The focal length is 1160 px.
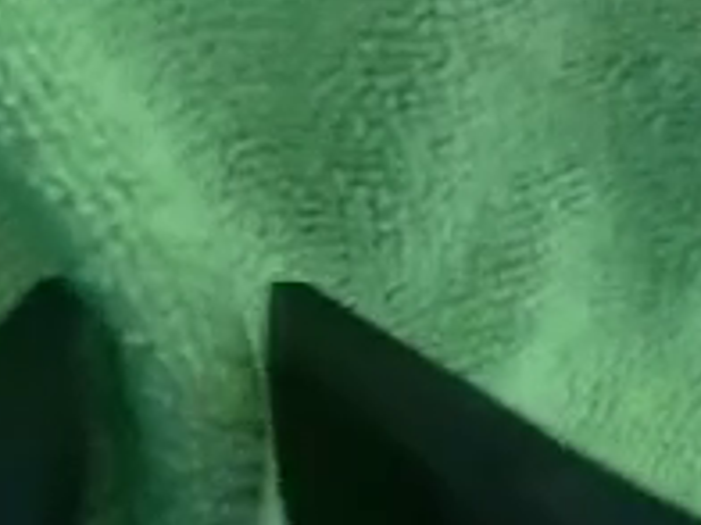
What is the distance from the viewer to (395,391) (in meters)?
0.085

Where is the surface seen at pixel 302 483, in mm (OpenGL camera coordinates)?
(-4, -17, -95)

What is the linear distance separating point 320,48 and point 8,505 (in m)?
0.061

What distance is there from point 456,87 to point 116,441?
0.049 m

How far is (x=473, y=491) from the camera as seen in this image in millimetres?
72

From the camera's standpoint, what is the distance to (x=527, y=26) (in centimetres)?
12.4

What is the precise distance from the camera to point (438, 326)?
0.125 meters

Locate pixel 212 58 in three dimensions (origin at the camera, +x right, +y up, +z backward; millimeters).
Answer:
(-13, 19, -108)

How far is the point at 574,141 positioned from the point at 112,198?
0.055 metres

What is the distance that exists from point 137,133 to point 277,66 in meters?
0.018

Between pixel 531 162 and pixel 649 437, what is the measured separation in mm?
34

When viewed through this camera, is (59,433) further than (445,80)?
No

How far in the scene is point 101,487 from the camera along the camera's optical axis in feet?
0.341

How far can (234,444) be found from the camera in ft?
0.337

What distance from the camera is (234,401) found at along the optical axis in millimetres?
103

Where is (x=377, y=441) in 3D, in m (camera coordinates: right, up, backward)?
(0.001, -0.011, -0.080)

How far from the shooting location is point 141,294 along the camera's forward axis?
0.320ft

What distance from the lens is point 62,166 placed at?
0.308 feet
